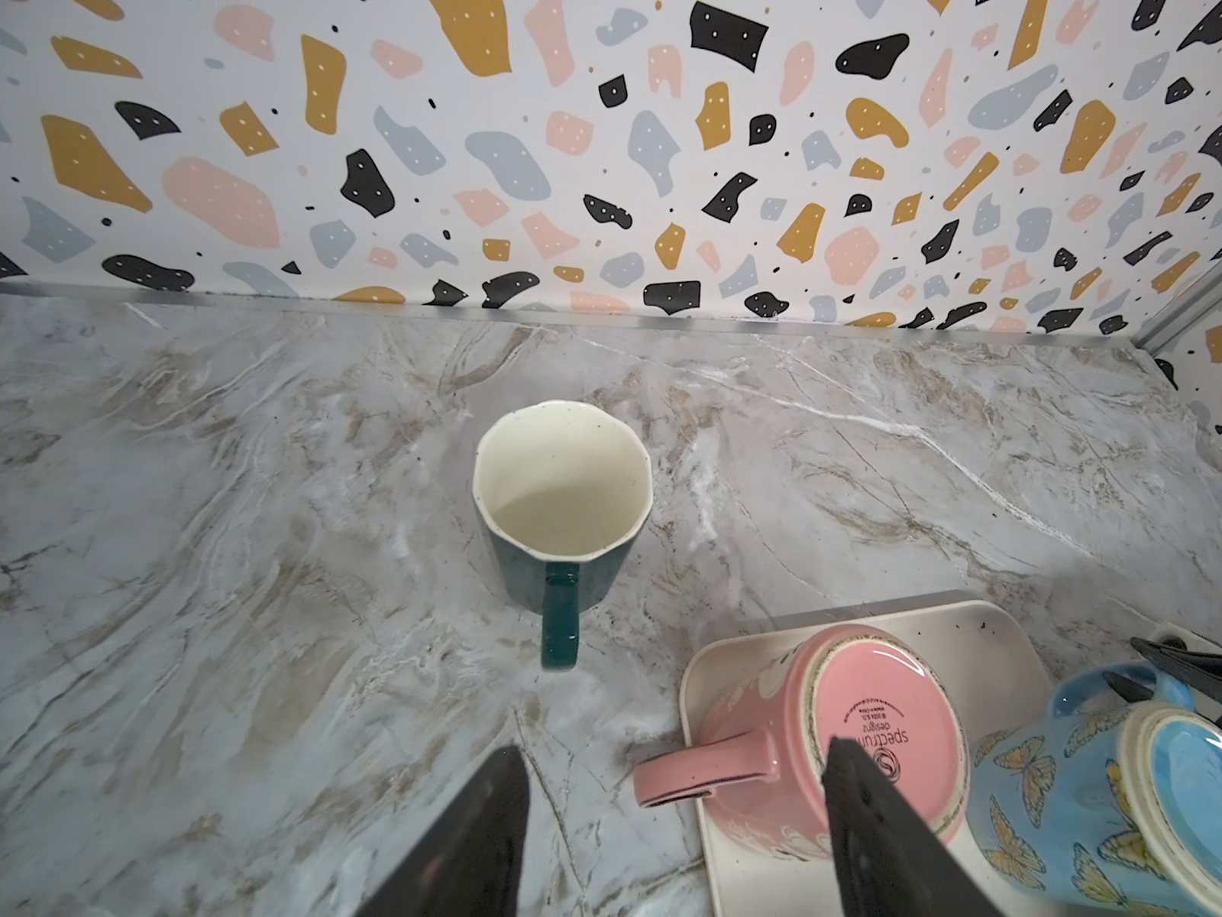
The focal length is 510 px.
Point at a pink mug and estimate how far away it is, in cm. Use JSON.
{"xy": [850, 685], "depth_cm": 21.8}
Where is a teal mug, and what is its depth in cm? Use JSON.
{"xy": [564, 466], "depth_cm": 28.7}
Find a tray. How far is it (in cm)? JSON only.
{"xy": [967, 638], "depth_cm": 38.0}
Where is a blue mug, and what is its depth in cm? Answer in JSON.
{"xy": [1125, 810], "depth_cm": 22.9}
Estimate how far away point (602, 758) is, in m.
0.289
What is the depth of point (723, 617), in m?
0.346
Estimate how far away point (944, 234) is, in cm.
50.1
